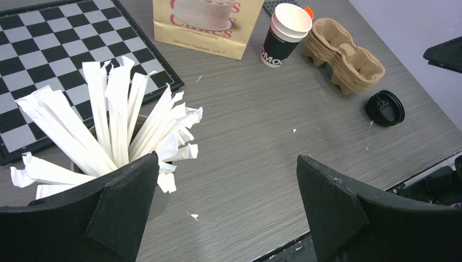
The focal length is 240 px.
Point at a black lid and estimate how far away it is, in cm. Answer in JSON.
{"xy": [384, 106], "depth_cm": 59.5}
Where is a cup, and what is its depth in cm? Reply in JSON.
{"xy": [291, 27], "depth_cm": 48.4}
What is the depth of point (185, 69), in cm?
52.8
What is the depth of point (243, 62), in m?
0.58
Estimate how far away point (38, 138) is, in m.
0.37
